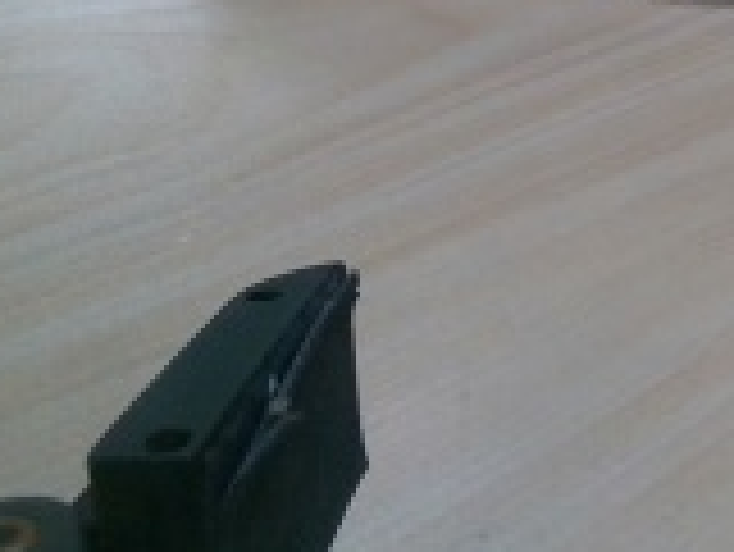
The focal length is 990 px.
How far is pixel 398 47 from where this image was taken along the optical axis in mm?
226

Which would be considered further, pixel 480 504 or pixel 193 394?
pixel 480 504

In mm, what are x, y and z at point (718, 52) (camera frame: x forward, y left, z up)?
(245, -91, 58)

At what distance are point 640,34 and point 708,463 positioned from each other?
0.122 meters

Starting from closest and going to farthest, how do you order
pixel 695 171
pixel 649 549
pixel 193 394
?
pixel 193 394 → pixel 649 549 → pixel 695 171

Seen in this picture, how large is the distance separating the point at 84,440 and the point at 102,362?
13 millimetres

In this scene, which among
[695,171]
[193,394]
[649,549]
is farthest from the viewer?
[695,171]

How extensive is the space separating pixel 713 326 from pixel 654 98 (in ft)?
0.220

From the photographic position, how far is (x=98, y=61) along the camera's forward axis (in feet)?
0.688

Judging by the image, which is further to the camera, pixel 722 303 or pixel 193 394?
pixel 722 303

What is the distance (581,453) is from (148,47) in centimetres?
12.0

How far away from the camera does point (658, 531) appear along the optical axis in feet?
0.529

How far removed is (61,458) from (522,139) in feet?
0.366

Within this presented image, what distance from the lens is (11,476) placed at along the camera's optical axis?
0.155 m

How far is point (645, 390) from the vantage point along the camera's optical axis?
0.178m

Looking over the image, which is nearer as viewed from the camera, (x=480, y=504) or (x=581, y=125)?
(x=480, y=504)

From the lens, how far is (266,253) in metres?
0.186

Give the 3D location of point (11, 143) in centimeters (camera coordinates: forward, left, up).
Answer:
(19.3, 6.2, 2.4)

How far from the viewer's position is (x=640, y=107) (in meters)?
0.227

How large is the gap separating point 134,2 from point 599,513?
0.471 feet

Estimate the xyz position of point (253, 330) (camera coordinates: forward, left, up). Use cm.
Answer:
(8.9, 0.9, -0.5)

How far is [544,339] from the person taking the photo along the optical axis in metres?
0.182

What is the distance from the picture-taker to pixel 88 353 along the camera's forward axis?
0.555ft
